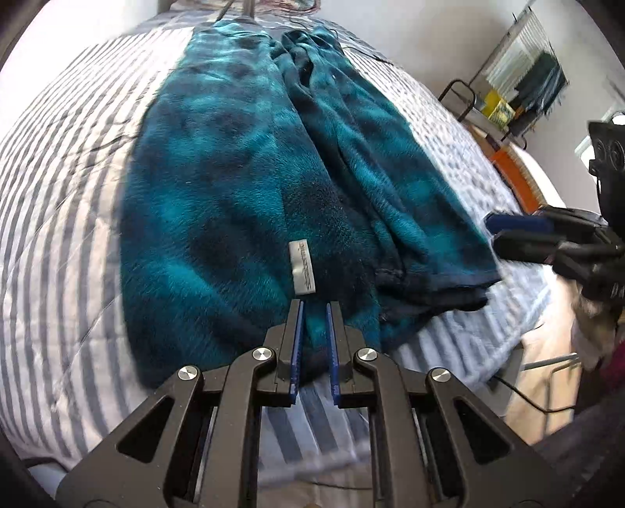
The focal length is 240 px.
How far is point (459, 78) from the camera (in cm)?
150.4
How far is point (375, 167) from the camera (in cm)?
19.5
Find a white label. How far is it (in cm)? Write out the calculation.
Location: (302, 267)
Edges: (297, 240), (306, 295)
Span in the image = √((306 − 297)² + (295 − 240)²) = 56 px
Physical span ≈ 3.2 cm
Distance = focal length × physical span ÷ span in the image = 240 × 3.2 ÷ 56 = 13.7 cm
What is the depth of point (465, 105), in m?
1.607
